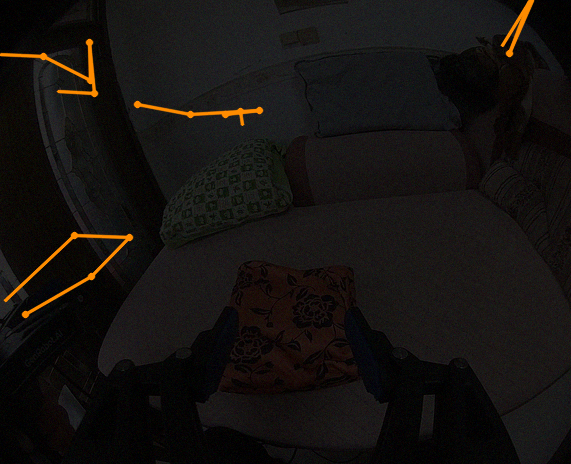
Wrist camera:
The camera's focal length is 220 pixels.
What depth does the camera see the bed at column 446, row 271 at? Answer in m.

about 0.386 meters

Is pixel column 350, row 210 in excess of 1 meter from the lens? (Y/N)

N

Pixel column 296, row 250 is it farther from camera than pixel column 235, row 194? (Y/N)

N

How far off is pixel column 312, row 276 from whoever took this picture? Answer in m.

about 0.394 meters

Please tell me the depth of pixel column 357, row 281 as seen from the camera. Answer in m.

about 0.443 meters

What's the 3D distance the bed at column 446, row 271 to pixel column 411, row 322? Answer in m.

about 0.160 meters

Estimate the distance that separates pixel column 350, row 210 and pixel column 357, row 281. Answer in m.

about 0.310 meters

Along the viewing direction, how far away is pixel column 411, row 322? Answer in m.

about 0.328 meters

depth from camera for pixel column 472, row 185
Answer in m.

about 0.600 meters

